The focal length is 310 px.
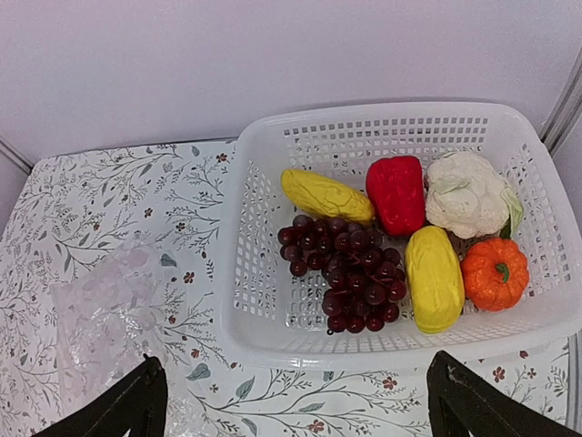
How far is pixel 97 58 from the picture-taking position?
1.216ft

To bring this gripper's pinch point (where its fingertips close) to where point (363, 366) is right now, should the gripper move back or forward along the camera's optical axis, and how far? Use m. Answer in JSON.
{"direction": "forward", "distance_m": 0.128}

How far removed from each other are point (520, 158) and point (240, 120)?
41.0 centimetres

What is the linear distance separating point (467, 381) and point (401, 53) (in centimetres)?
37.2

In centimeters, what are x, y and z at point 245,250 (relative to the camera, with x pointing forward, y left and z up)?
(30.1, 4.6, -3.3)

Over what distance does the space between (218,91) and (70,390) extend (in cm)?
51.3

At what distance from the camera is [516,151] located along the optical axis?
308 millimetres

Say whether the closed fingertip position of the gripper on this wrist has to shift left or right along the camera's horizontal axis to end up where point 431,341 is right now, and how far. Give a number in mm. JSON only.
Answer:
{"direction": "right", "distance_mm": 121}

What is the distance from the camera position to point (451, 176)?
29.7 centimetres

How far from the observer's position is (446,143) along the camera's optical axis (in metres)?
0.347

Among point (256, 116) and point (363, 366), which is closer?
point (363, 366)

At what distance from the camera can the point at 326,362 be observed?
230mm

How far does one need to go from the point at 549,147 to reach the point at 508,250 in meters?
0.266

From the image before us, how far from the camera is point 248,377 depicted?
0.315 meters

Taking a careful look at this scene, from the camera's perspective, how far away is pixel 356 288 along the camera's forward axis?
29.0cm

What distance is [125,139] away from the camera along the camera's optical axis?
1.782ft

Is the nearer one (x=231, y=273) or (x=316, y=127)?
(x=231, y=273)

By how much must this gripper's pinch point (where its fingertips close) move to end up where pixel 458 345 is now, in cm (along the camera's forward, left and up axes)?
(11.8, -13.3, -5.2)

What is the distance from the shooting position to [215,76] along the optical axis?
0.400 m

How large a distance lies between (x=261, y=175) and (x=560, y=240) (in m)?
0.343

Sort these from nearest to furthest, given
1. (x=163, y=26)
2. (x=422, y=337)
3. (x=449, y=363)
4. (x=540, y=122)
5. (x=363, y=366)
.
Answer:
(x=449, y=363) → (x=363, y=366) → (x=422, y=337) → (x=163, y=26) → (x=540, y=122)

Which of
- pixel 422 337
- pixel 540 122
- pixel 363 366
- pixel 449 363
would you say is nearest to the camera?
pixel 449 363

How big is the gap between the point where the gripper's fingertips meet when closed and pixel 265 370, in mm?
254

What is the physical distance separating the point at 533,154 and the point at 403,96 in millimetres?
194

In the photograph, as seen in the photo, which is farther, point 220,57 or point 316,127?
point 220,57

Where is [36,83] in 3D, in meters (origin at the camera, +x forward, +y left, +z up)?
(0.407, 0.481, 0.251)

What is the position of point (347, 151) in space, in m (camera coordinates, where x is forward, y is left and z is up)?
(0.367, -0.067, 0.079)
